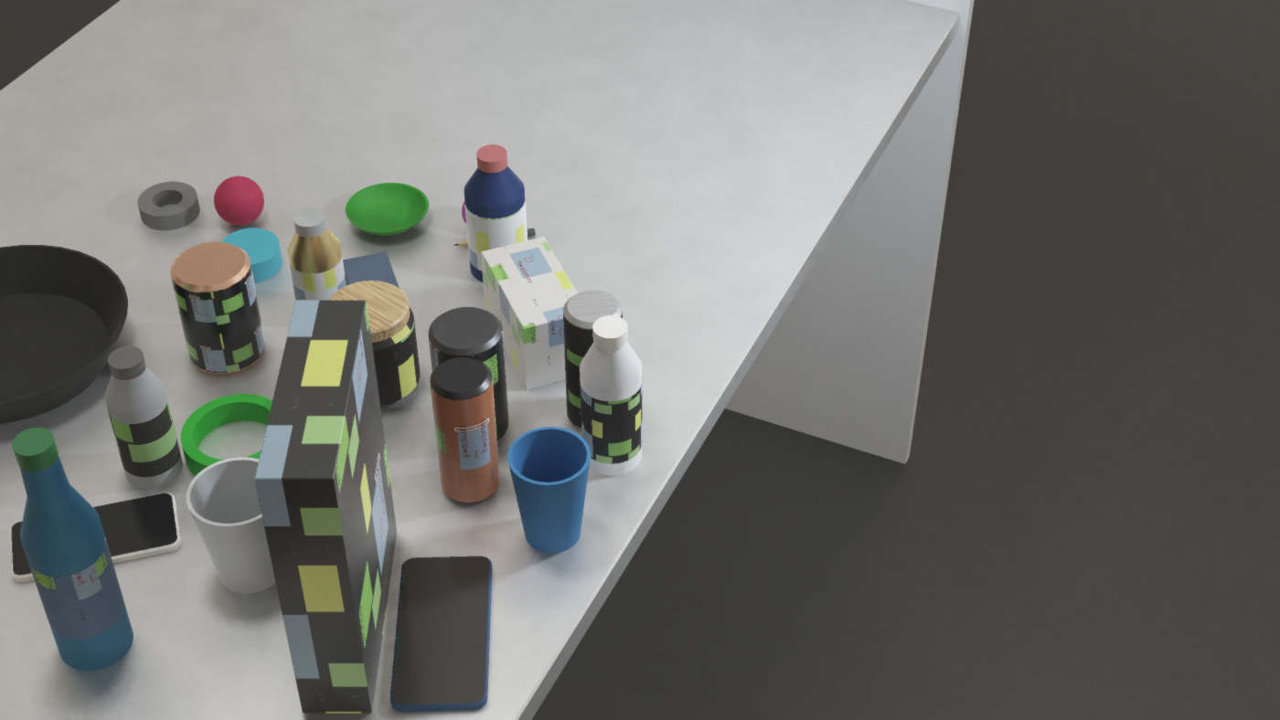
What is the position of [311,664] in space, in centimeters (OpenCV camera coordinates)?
(-25.4, 23.5, 136.9)

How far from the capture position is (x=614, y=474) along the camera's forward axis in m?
1.608

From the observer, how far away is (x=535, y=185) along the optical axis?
1.943m

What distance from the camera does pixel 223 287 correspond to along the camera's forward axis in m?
1.642

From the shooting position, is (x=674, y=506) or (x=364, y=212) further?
(x=674, y=506)

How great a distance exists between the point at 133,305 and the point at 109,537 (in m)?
0.329

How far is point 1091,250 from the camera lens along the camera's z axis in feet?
10.297

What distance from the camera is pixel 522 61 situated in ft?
6.991

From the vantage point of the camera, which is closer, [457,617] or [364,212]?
[457,617]

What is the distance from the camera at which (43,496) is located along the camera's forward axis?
4.355ft

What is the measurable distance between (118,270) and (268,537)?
65.7 cm

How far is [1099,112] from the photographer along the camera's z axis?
346.5 centimetres

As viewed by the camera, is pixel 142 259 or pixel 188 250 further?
pixel 142 259

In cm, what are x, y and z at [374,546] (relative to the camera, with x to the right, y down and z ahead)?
(-21.3, 15.0, 142.3)

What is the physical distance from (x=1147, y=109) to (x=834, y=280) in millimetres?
1210

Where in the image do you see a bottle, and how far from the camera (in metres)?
[142, 420], 1.542 metres

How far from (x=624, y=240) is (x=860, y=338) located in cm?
83.1

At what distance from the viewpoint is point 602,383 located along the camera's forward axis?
5.041ft
